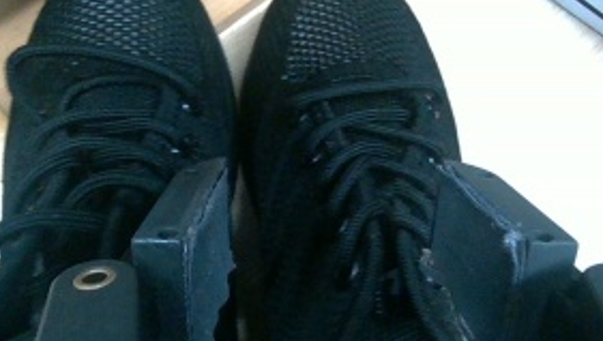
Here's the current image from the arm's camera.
camera range to the point at [59, 56]: 15.9 cm
farther object (the point at [174, 288] | the point at [447, 31]): the point at [447, 31]
farther from lens, the point at [52, 226] or the point at [368, 134]: the point at [368, 134]
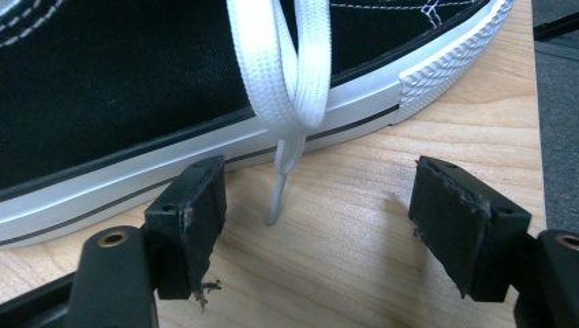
camera range to the point at [227, 59]: 8.4 cm
farther object (the point at [347, 223] | the point at [47, 122]): the point at [347, 223]
farther from lens, the point at [520, 60] or the point at [200, 101]: the point at [520, 60]
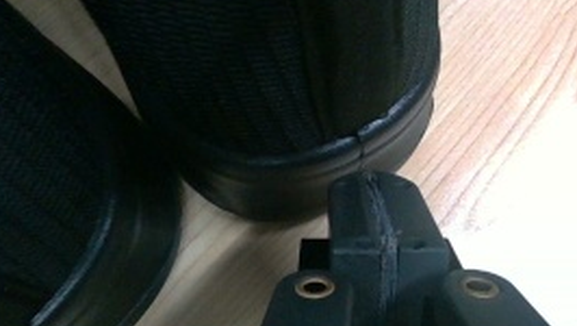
camera range to the point at [467, 301]: 6.8 cm
farther object (the point at [484, 157] | the point at [189, 107]): the point at [484, 157]
farther from lens, the point at [267, 151] or the point at [202, 194]: the point at [202, 194]
